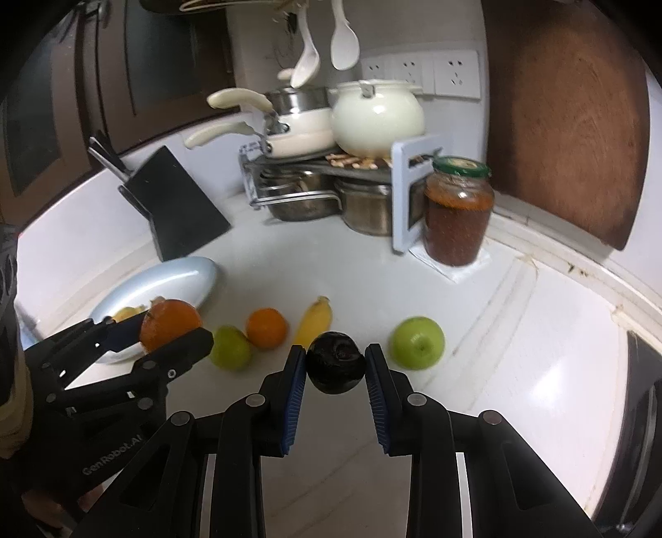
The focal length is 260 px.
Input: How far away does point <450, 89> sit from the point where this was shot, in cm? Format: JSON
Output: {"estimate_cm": 29.9}
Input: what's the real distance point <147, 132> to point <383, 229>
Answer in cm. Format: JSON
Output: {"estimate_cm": 58.8}
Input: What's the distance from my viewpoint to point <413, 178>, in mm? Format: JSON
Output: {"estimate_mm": 308}
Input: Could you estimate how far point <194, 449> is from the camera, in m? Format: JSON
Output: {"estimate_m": 0.055}
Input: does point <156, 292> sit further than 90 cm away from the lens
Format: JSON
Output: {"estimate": false}
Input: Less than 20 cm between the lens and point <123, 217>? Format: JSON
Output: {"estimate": false}
